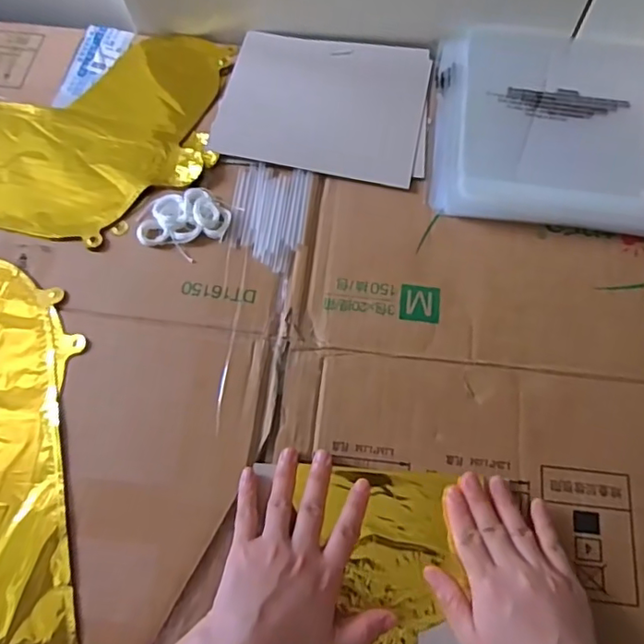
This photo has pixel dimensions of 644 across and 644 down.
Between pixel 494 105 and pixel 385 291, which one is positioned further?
pixel 494 105

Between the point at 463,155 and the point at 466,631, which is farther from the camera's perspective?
the point at 463,155

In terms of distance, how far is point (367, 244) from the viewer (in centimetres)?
51.8

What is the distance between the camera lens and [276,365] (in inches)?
18.77

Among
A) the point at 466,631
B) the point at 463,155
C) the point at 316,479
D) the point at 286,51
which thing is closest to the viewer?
the point at 466,631

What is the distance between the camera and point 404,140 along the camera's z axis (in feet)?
1.851

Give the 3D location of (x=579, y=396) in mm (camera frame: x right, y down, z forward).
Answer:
(207, 60, 467)

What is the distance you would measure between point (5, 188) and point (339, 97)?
1.093 ft

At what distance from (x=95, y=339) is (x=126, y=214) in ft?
0.401

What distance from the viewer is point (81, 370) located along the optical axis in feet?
1.559

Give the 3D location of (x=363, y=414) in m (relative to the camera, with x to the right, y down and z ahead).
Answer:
(0.033, 0.074, 0.462)

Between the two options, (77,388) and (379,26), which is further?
(379,26)

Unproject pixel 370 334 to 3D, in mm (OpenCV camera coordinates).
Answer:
(40, 10, 486)

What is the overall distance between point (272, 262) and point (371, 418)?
161 millimetres

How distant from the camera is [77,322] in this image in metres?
0.490

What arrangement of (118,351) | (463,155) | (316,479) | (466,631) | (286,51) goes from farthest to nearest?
(286,51), (463,155), (118,351), (316,479), (466,631)

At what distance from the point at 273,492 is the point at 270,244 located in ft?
0.700

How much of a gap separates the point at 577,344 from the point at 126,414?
370 millimetres

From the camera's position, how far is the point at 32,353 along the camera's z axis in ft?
1.550

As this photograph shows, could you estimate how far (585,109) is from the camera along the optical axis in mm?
561

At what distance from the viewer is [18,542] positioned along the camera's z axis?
42.5cm

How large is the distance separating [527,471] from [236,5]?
0.531 m

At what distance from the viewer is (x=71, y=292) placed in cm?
50.3
